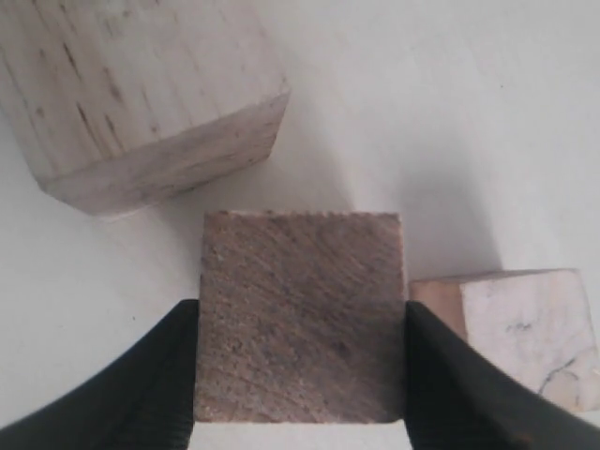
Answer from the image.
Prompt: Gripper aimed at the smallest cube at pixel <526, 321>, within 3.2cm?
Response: Nope.

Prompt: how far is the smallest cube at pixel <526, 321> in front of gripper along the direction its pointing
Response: Only counting the approach direction, the smallest cube at pixel <526, 321> is forward of the fingertip plane by 1.0cm.

